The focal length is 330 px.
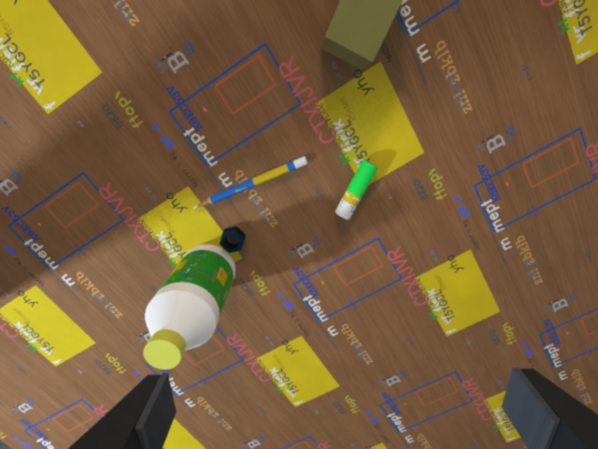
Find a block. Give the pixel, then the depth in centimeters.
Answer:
[360, 29], 26.1 centimeters

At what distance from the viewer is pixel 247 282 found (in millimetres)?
412

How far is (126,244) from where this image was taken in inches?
15.55

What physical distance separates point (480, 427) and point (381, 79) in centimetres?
52.2

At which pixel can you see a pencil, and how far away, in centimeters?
(254, 181), 35.9 centimeters

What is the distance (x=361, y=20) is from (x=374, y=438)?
55.3cm

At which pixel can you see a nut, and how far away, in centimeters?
[230,245], 38.7 centimeters

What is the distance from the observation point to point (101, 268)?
1.333 feet

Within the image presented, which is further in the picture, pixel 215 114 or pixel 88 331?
pixel 88 331

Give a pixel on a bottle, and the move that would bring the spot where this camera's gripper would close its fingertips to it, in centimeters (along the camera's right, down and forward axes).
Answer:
[188, 305], offset (-11.0, 2.3, 19.8)

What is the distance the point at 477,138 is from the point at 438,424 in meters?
0.42

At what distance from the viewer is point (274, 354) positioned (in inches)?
17.78

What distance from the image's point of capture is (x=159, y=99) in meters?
0.34

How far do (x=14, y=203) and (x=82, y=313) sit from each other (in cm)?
15.4

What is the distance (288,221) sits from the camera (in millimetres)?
384

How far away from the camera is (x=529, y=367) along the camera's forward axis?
45.9cm

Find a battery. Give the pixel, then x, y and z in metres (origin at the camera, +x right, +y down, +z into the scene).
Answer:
[356,189], at (0.061, -0.037, 0.351)

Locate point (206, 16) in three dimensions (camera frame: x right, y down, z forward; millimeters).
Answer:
(-87, -195, 312)

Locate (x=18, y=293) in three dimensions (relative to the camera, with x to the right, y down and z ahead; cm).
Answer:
(-35.2, 8.6, 41.9)

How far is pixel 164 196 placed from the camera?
14.72 inches
